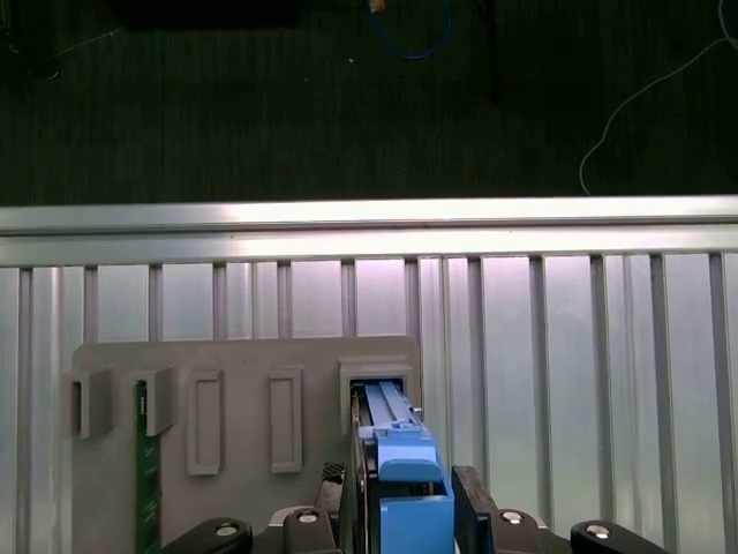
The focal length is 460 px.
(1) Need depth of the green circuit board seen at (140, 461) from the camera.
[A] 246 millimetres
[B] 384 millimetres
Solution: A
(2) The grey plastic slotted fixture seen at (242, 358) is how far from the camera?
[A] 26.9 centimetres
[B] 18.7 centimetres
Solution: A
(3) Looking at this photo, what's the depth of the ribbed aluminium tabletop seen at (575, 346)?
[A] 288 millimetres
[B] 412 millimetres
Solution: A
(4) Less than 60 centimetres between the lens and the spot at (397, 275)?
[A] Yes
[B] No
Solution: A
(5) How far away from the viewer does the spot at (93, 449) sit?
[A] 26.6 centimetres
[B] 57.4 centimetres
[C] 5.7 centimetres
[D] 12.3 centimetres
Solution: A
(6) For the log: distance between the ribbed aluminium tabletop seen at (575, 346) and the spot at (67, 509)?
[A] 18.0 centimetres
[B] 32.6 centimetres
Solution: B
